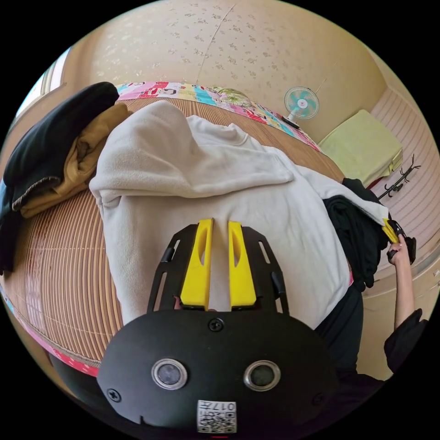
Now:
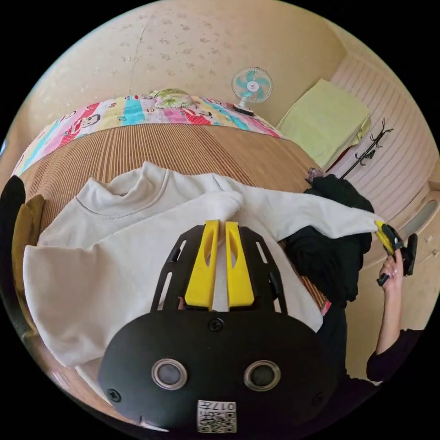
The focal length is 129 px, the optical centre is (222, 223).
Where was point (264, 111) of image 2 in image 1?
[308, 128]
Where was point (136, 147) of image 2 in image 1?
[215, 117]
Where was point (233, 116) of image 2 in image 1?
[282, 124]
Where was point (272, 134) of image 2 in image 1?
[313, 146]
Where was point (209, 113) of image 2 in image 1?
[264, 117]
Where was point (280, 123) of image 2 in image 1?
[321, 143]
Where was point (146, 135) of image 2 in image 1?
[221, 114]
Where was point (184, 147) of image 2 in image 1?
[251, 130]
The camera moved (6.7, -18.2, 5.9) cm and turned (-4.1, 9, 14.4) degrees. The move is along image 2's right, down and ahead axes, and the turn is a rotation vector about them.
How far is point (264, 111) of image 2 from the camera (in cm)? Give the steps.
Same point in image 1: (308, 128)
Lens distortion: too large to triangulate
Estimated depth ≈ 122.3 cm
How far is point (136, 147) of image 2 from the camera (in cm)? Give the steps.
Same point in image 1: (215, 117)
Lens distortion: too large to triangulate
Estimated depth ≈ 29.6 cm
